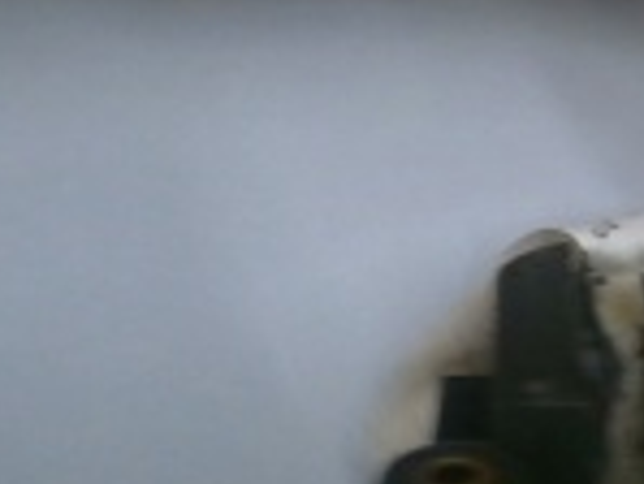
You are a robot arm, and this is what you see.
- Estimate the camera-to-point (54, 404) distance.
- 0.120 m
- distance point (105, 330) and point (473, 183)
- 0.049 m
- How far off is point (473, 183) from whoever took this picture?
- 0.123 m
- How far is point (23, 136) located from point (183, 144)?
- 0.021 m
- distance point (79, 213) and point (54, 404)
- 0.025 m
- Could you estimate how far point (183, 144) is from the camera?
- 0.132 m
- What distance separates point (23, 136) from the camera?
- 0.136 m
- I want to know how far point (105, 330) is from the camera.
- 0.123 m
